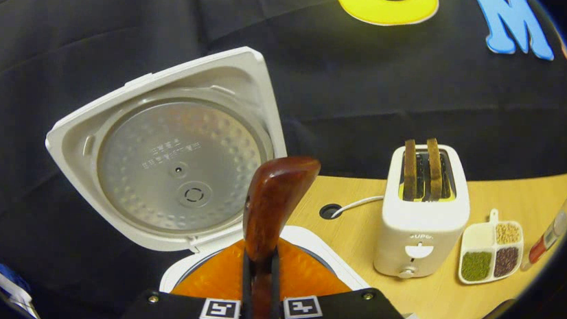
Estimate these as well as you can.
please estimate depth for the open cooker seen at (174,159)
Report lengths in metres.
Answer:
0.196 metres
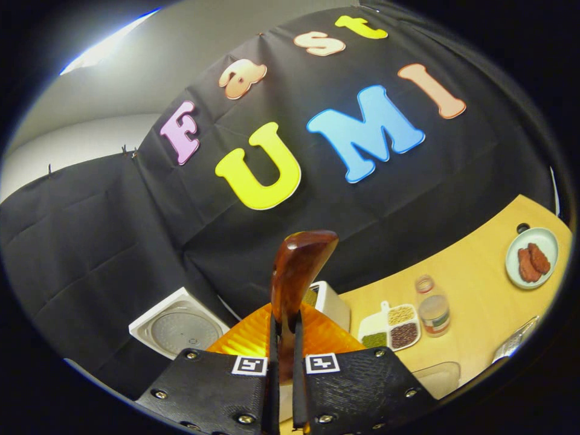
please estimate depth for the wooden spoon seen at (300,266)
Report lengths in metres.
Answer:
0.089 metres
